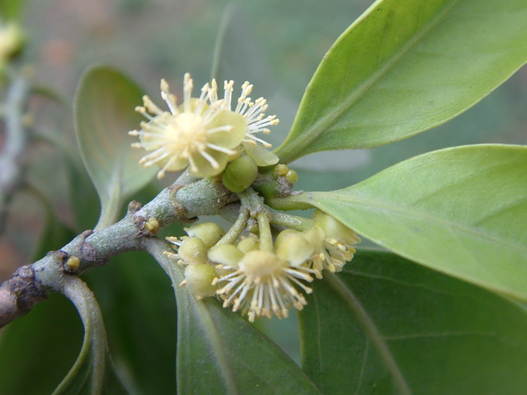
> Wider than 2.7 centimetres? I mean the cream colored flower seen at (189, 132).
Nope.
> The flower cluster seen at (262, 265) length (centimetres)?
About 1.6 centimetres.
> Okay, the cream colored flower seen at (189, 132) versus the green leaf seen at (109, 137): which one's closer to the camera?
Looks like the cream colored flower.
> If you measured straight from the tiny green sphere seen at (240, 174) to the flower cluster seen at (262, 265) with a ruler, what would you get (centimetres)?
approx 1.0 centimetres
